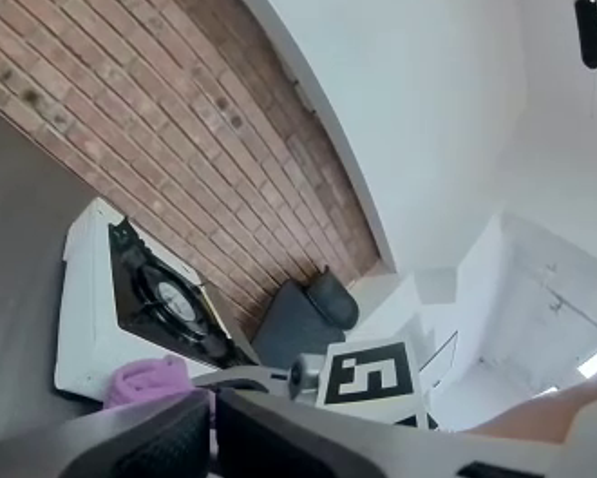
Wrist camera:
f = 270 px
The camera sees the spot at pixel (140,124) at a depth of 0.63 meters.
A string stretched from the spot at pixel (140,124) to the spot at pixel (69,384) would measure 0.71 meters.
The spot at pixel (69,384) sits 0.14 meters from the camera.
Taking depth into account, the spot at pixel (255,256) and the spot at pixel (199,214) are 0.30 meters apart.
